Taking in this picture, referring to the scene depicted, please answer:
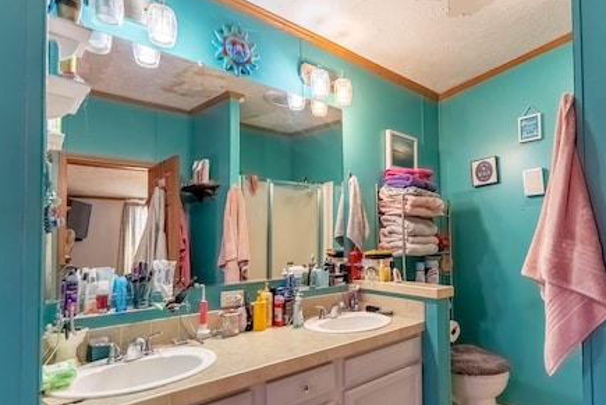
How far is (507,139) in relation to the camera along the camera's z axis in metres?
2.34

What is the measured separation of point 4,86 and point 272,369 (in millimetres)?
992

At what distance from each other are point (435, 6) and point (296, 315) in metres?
1.84

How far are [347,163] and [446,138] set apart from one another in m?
1.11

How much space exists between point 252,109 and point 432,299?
1.41m

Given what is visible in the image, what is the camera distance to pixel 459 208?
2655 mm

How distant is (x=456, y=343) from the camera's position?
2.50 m

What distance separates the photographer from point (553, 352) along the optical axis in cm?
84

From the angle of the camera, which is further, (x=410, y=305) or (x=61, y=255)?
(x=410, y=305)

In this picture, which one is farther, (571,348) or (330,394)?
(330,394)

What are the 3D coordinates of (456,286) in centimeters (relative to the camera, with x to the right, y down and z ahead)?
(130, 71, 261)

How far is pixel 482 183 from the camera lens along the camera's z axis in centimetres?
247

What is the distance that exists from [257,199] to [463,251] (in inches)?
69.1

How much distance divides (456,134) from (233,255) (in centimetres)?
209

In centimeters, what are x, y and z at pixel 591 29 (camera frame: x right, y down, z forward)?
(83, -49, 88)

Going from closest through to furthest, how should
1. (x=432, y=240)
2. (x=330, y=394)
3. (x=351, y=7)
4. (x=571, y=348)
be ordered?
(x=571, y=348) → (x=330, y=394) → (x=351, y=7) → (x=432, y=240)

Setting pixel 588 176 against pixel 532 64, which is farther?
pixel 532 64

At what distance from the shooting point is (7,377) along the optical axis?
2.14 ft

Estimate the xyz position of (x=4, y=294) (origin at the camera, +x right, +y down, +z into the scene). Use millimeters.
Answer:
(-515, 167, 668)

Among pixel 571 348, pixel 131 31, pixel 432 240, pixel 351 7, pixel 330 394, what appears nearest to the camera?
pixel 571 348

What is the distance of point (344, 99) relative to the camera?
2.21 m

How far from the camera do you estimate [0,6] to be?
0.71 metres

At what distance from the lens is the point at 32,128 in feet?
2.36
